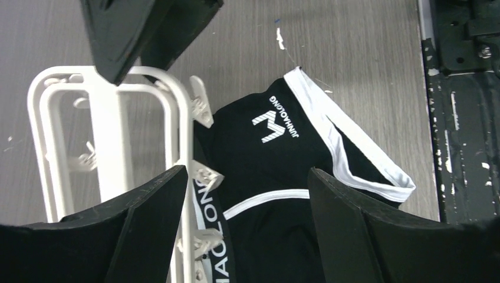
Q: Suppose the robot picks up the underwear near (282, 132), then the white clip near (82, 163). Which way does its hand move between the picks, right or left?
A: Left.
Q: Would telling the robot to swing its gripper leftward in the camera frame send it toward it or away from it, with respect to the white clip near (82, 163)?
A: Toward it.
